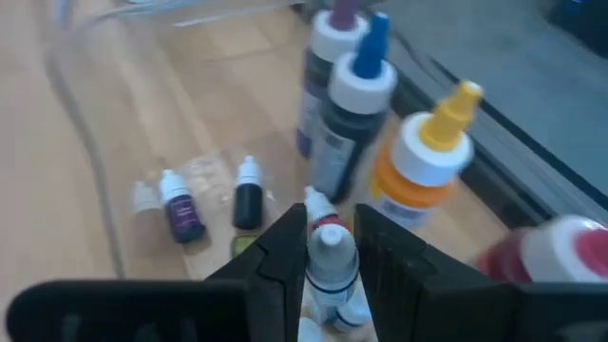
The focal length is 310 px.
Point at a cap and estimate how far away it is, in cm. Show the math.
Location: (442, 129)
Edge pixels: (431, 147), (475, 84)
Size in the image = √((475 - 431)² + (147 - 84)²) = 77 px
Physical size ≈ 2.6 cm
Distance from the camera = focal length · physical size / size in the image = 310 · 2.6 / 77 = 10.5 cm
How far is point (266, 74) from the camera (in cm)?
27.5
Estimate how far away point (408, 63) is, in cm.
28.2
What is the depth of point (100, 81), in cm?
25.4
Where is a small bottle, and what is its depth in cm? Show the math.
Location: (186, 224)
Edge pixels: (165, 209), (193, 200)
Size in the image = √((193 - 165)² + (209 - 200)²) = 29 px
Physical size ≈ 1.7 cm
Distance from the camera = focal length · physical size / size in the image = 310 · 1.7 / 29 = 18.2 cm
